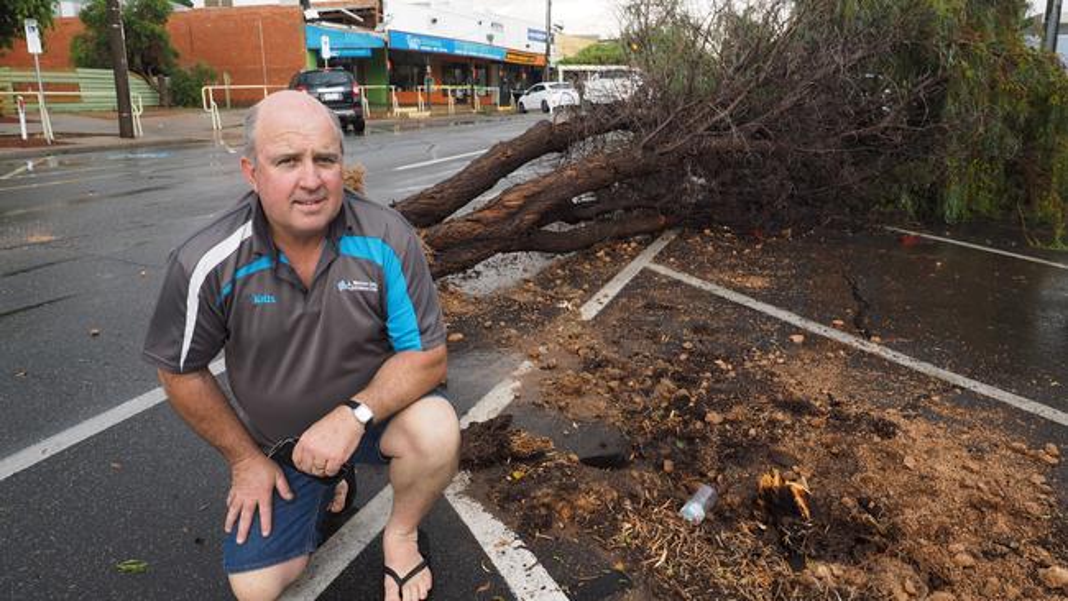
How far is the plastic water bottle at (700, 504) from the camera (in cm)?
267.0
